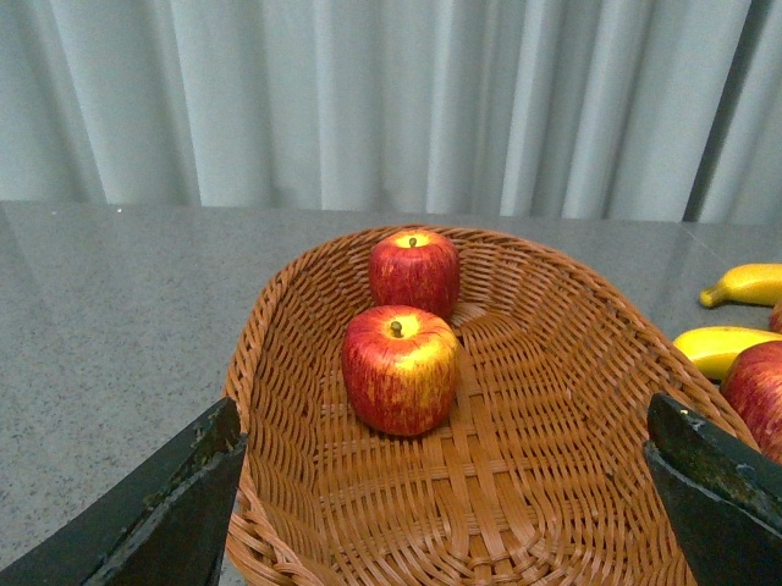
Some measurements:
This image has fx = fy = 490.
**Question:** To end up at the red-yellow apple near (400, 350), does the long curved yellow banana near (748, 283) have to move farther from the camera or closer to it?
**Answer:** closer

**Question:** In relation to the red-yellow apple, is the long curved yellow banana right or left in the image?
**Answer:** right

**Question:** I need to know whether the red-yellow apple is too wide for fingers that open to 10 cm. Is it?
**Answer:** nope

